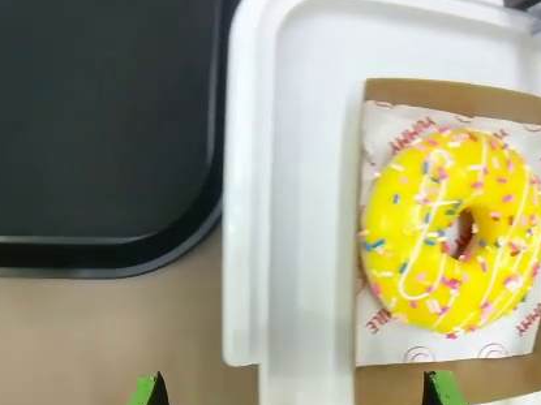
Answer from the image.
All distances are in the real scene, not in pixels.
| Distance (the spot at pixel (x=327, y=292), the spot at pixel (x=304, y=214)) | 4 cm |
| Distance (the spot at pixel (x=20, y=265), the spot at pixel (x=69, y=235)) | 3 cm |
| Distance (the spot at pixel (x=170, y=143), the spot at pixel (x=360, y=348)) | 13 cm |
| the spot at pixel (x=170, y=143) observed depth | 21 cm |
